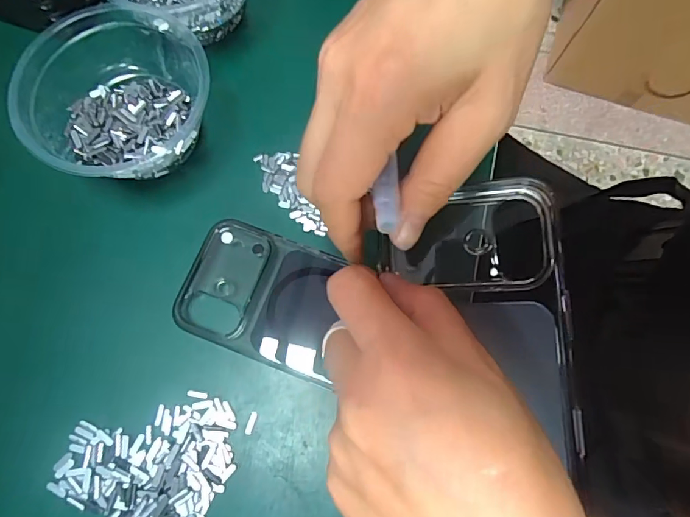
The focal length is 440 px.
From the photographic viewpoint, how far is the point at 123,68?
28.5 cm

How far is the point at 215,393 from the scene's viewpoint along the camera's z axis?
25.4 centimetres

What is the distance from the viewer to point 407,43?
13.6cm

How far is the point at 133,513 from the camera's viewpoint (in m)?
0.239

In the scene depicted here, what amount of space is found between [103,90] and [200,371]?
0.195m

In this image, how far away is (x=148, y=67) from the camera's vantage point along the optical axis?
0.288 m

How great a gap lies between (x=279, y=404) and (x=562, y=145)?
1147 mm

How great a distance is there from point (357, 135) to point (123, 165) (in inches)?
7.45

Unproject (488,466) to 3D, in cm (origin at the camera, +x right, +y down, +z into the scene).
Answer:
(4.3, 6.2, 13.3)

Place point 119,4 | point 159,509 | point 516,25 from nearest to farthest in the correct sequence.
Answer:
1. point 516,25
2. point 159,509
3. point 119,4

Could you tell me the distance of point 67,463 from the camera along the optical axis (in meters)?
0.247

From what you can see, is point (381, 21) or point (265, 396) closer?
point (381, 21)

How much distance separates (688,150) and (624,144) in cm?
15.5

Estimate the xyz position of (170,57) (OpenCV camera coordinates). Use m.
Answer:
(-0.116, -0.133, 0.291)

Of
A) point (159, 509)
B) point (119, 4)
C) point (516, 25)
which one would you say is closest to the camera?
point (516, 25)

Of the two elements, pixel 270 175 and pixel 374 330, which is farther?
pixel 270 175

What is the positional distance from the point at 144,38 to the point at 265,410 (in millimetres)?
242

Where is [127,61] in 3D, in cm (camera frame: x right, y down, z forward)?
(-14.1, -12.7, 28.4)

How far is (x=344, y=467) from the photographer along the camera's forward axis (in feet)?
0.496

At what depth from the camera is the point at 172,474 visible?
24.1 centimetres

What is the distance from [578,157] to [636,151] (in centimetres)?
14.8

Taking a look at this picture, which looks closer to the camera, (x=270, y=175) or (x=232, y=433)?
(x=232, y=433)

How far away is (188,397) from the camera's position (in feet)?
0.839
